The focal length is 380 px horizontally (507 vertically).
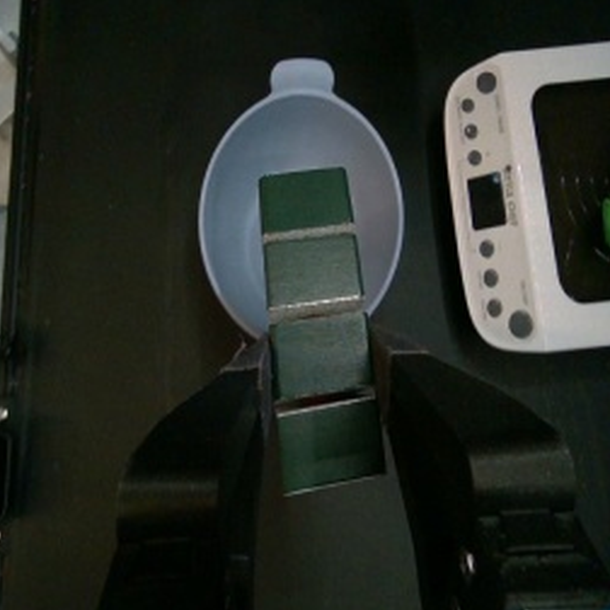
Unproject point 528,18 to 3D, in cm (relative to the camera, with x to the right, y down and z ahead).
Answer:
(18.5, -17.8, 31.1)

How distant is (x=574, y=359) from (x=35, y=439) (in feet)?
1.227

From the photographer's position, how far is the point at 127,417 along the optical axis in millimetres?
256

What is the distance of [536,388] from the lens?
262 mm

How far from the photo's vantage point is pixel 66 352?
0.263m

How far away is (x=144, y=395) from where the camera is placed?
258 millimetres

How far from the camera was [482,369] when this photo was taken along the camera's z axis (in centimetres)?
26.3

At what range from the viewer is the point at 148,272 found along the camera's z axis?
27.2cm

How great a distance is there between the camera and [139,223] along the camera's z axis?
278mm

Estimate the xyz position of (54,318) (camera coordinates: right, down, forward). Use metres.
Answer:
(-0.177, 0.007, 0.267)

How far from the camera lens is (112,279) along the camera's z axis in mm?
271
